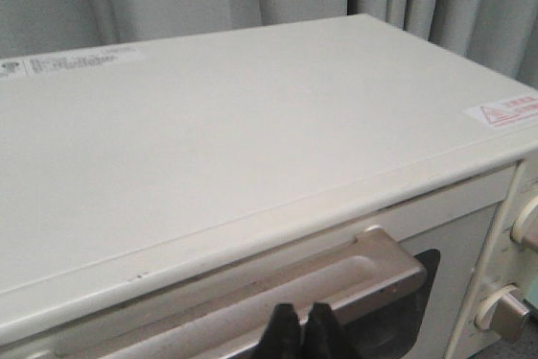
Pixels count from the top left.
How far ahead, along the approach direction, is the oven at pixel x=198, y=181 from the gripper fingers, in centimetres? 6.8
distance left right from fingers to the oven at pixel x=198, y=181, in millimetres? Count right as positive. -37
